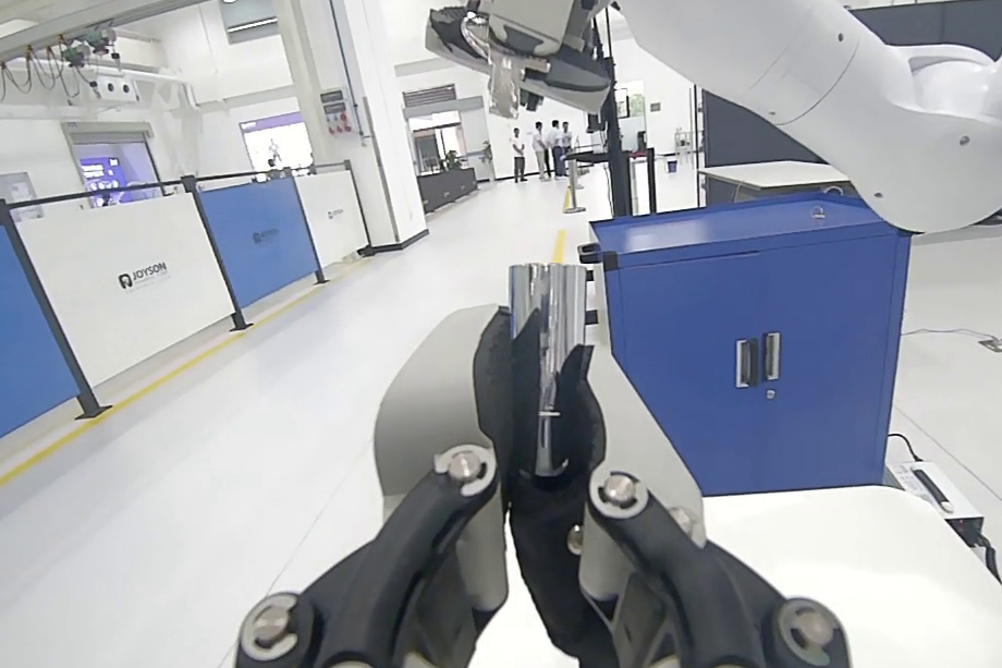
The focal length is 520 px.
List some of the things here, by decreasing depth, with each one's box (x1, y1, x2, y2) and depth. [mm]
white barrier panel: [296, 170, 368, 267], 5429 mm
blue barrier panel: [201, 179, 316, 307], 4372 mm
white barrier panel: [19, 194, 232, 386], 3059 mm
blue metal cabinet: [594, 194, 909, 496], 1105 mm

